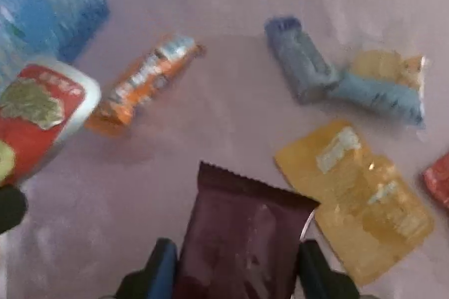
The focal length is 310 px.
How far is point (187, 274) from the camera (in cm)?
10.7
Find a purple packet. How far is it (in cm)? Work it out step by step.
Location: (236, 268)
Endpoints: (179, 259), (294, 284)
Size in the image = sqrt((294 - 179)^2 + (284 - 259)^2) = 118 px
True size: about 4.3 cm
Distance = focal length * true size / size in the image = 310 * 4.3 / 118 = 11.3 cm
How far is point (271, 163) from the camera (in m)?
0.183
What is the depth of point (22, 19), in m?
0.148
